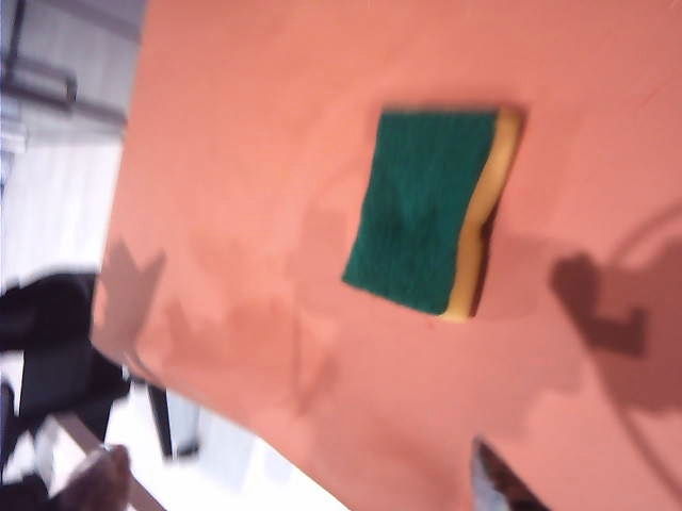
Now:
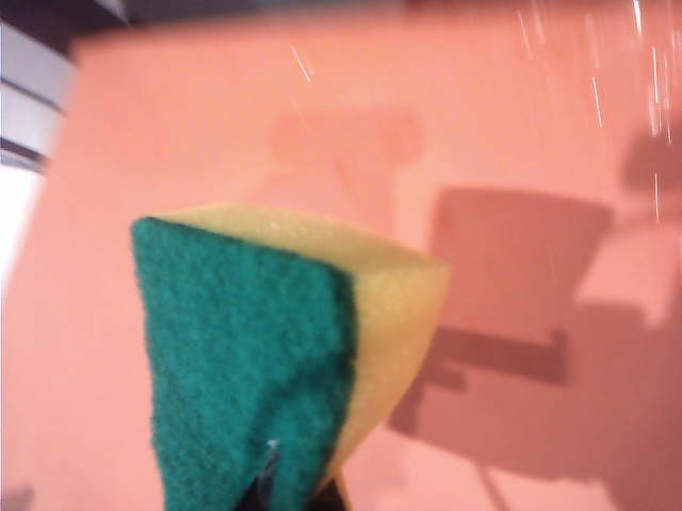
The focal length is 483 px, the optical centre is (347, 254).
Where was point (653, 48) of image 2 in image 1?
out of view
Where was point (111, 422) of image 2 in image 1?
[212, 185]
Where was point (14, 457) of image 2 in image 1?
[150, 242]
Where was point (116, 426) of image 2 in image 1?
[217, 186]
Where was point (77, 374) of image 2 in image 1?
[184, 165]
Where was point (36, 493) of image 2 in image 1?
[169, 257]
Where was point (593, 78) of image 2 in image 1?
out of view
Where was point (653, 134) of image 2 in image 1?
out of view
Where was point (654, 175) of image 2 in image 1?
out of view
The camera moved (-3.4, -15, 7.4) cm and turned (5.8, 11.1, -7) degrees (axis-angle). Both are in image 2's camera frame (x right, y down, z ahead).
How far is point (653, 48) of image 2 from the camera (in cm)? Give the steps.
Same point in image 1: out of view, so can't triangulate
Estimated depth ≈ 20.8 cm
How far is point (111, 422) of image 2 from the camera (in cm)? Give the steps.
Same point in image 1: (212, 185)
Lens distortion: small
Without the rotation = (212, 185) rotated by (-5.8, -11.1, 7) degrees = (114, 208)
Shift in y = 208 − 422 = -214 px
Pixels from centre = 208 − 254 = -46 px
Depth = (focal length × move down − pixels from centre × move ahead) / shift = (483 × (-15) − (-46) × 7.4) / (-214) = (-7245 − (-340.4)) / (-214) = -6904.6 / (-214) = 32.3 cm
